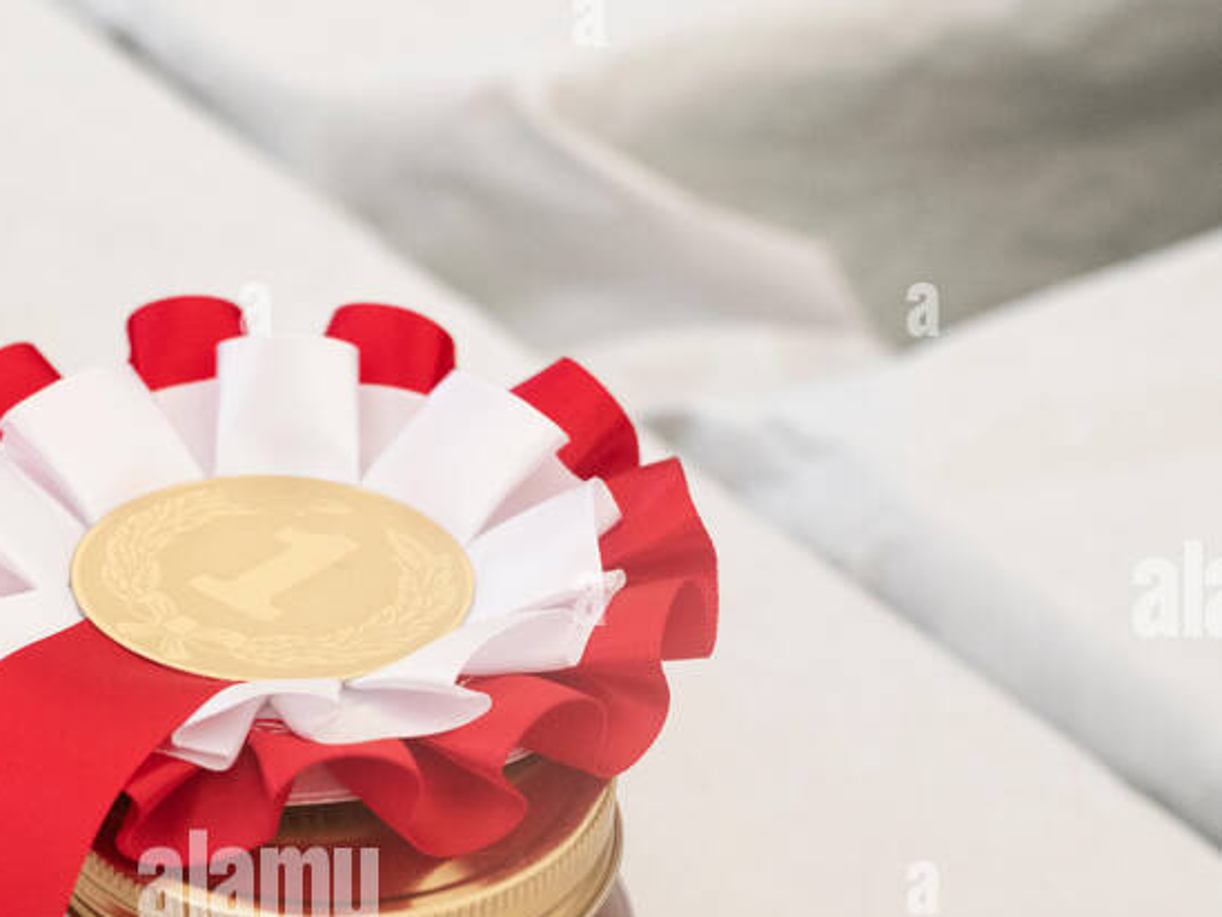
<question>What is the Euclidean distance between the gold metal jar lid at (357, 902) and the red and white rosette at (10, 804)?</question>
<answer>Around 4.5 cm.</answer>
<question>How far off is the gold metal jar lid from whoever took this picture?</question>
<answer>Around 56.5 cm.</answer>
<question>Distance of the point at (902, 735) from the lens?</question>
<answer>Around 78.5 cm.</answer>
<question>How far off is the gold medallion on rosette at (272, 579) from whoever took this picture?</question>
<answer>Around 59.7 cm.</answer>
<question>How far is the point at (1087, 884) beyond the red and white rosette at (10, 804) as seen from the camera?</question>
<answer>Around 18.3 cm.</answer>
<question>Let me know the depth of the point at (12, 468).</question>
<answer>Around 61.8 cm.</answer>
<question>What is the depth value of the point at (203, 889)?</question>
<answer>Around 56.7 cm.</answer>
